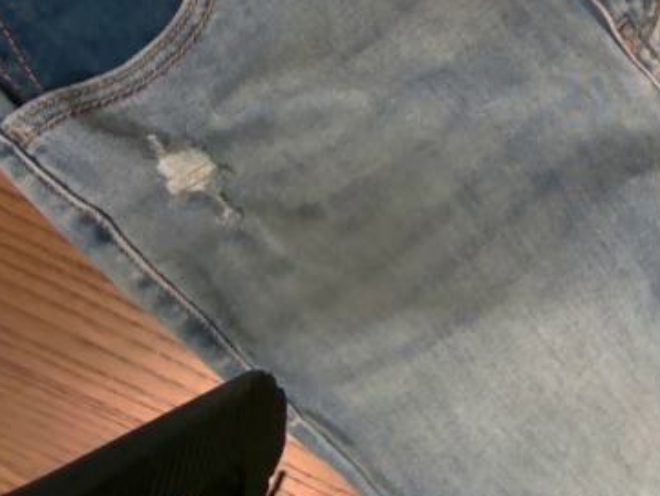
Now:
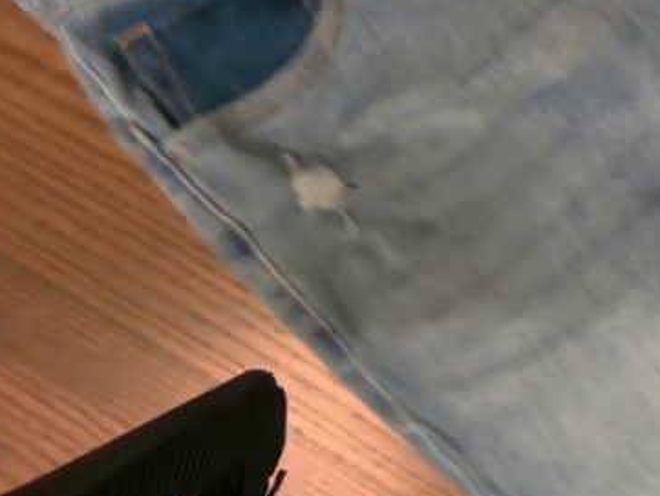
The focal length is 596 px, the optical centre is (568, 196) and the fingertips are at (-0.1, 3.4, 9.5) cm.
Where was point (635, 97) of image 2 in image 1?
[525, 81]
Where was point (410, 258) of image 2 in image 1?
[293, 244]
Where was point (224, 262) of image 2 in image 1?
[81, 252]
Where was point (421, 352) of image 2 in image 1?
[307, 342]
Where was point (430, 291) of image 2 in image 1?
[315, 278]
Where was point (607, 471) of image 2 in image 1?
[503, 459]
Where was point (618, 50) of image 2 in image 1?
[507, 33]
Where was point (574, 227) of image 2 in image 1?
[466, 210]
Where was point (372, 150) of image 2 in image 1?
[246, 131]
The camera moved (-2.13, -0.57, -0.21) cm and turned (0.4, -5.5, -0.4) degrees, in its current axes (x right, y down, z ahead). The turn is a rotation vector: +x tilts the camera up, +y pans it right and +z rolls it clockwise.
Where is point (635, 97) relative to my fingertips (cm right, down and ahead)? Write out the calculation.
Match in image 1: (525, 81)
Lens distortion: small
Without the rotation = (525, 81) rotated by (-0.4, 5.5, 0.4) degrees = (583, 85)
Parallax in x = 583 - 635 = -52 px
Pixels from centre = 583 - 568 = 15 px
Depth = (focal length * move right - pixels from centre * move ahead) / parallax = (596 * (-2.13) - 15 * (-0.21)) / (-52) = (-1269.48 - (-3.15)) / (-52) = -1266.33 / (-52) = 24.4 cm
Right of the camera = (x - centre x) * depth / focal length = (635 - 568) * 24.4 / 596 = 2.7 cm
Down from the camera = (y - centre y) * depth / focal length = (97 - 196) * 24.4 / 596 = -4.1 cm
Offset = (right, down, depth) - fingertips = (2.7, -4.1, 24.4) - (-0.1, 3.4, 9.5) = (2.8, -7.5, 14.9) cm
Between the fingers? no
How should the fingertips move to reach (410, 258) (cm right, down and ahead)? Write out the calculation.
Match in image 1: (293, 244)
Lens distortion: small
Without the rotation = (293, 244) rotated by (-0.4, 5.5, 0.4) degrees = (359, 245)
Parallax in x = 359 - 410 = -51 px
Pixels from centre = 359 - 568 = -209 px
Depth = (focal length * move right - pixels from centre * move ahead) / parallax = (596 * (-2.13) - (-209) * (-0.21)) / (-51) = (-1269.48 - 43.89) / (-51) = -1313.37 / (-51) = 25.8 cm
Right of the camera = (x - centre x) * depth / focal length = (410 - 568) * 25.8 / 596 = -6.8 cm
Down from the camera = (y - centre y) * depth / focal length = (258 - 196) * 25.8 / 596 = 2.7 cm
Offset = (right, down, depth) - fingertips = (-6.8, 2.7, 25.8) - (-0.1, 3.4, 9.5) = (-6.7, -0.7, 16.3) cm
Between the fingers? no
